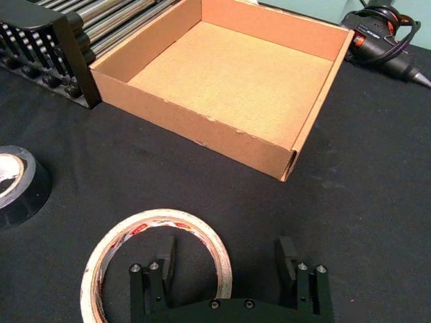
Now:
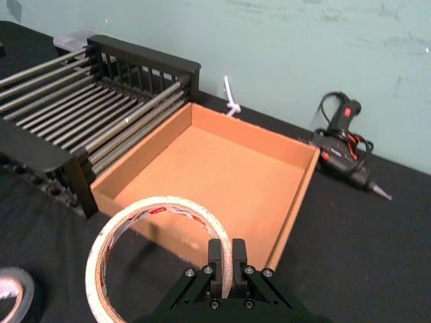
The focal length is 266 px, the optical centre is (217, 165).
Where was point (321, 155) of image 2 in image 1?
[354, 40]
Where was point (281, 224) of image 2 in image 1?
[307, 112]
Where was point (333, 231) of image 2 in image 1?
[367, 119]
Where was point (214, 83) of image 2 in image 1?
out of view
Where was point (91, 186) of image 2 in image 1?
[91, 66]
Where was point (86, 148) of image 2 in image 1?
[80, 15]
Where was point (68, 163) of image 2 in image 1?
[57, 23]
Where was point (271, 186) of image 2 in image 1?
[295, 77]
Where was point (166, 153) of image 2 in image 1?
[174, 47]
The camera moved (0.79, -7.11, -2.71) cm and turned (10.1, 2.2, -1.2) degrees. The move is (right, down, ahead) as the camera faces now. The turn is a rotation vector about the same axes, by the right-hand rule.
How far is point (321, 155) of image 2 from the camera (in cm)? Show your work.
In image 1: (354, 40)
Lens distortion: small
With the camera's turn undone = (354, 40) rotated by (-10.1, -2.2, 1.2) degrees = (335, 98)
Disparity in y = 98 - 155 = -57 px
Pixels from centre = 98 - 165 = -67 px
Depth = (focal length · move down - pixels from centre · move ahead) / disparity = (266 · (-7.11) - (-67) · (-2.71)) / (-57) = (-1891.26 - 181.57) / (-57) = -2072.83 / (-57) = 36.4 cm
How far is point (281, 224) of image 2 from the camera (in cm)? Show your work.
In image 1: (307, 112)
Lens distortion: small
With the camera's turn undone = (307, 112) rotated by (-10.1, -2.2, 1.2) degrees = (295, 162)
Disparity in y = 162 - 224 = -62 px
Pixels from centre = 162 - 165 = -3 px
Depth = (focal length · move down - pixels from centre · move ahead) / disparity = (266 · (-7.11) - (-3) · (-2.71)) / (-62) = (-1891.26 - 8.13) / (-62) = -1899.39 / (-62) = 30.6 cm
